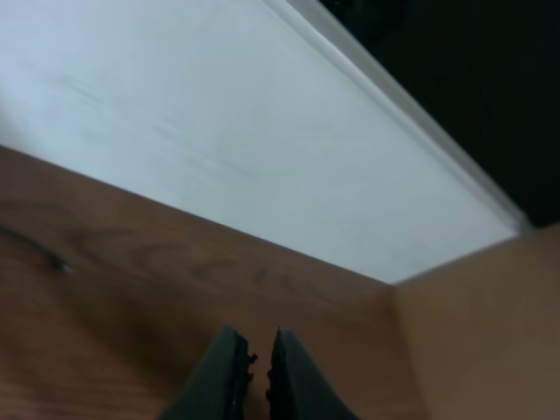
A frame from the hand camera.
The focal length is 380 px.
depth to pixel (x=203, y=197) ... 628 millimeters.
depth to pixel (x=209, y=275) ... 620 millimeters.
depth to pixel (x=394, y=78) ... 524 millimeters.
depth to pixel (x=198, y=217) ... 666 millimeters.
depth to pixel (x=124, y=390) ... 439 millimeters.
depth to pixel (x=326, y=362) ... 738 millimeters.
